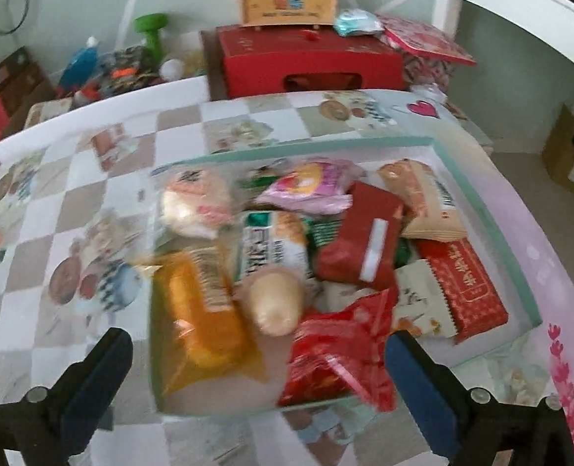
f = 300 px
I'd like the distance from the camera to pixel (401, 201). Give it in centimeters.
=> 21.5 centimeters
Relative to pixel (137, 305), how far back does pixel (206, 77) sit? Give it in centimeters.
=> 16.8 centimeters
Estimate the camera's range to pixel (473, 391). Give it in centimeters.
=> 6.6 centimeters
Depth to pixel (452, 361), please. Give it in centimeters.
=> 18.8 centimeters
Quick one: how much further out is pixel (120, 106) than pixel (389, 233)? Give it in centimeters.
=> 17.5 centimeters
